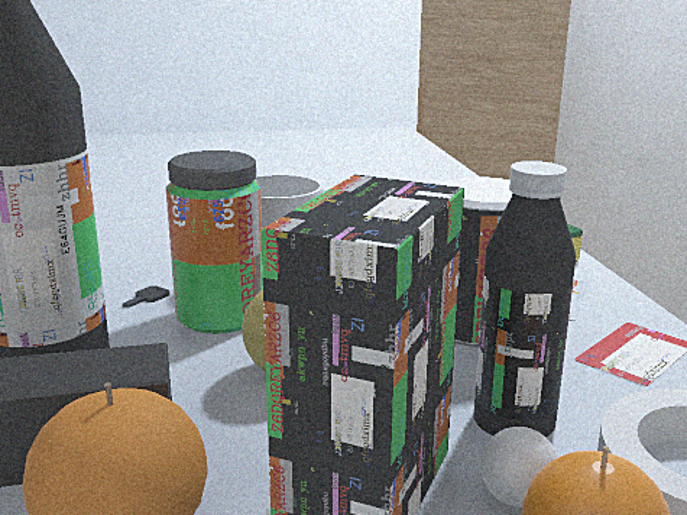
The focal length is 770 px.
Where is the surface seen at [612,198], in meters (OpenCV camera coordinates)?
(0.435, -0.095, 1.222)

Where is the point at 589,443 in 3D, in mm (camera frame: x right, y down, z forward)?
(144, 109, 442)

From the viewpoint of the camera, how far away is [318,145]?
1.172 metres

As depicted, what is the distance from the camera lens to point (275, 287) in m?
0.324

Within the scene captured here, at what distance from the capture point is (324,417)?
33.6 centimetres

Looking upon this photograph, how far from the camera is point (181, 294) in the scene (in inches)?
22.37

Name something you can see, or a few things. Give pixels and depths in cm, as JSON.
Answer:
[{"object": "bottle", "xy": [525, 304], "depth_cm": 41.3}, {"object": "key", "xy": [148, 295], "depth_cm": 63.2}, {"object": "ball", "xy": [514, 463], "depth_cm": 37.2}, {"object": "card", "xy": [635, 353], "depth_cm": 54.4}]

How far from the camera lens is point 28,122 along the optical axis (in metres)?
0.428

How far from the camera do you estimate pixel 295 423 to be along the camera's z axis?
34.4 centimetres

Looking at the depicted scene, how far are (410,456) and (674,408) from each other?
0.178 m

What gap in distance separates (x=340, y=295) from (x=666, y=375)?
308mm

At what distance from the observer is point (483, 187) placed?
0.551 m

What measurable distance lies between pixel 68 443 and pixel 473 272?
29.6cm

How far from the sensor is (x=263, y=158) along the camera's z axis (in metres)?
1.090
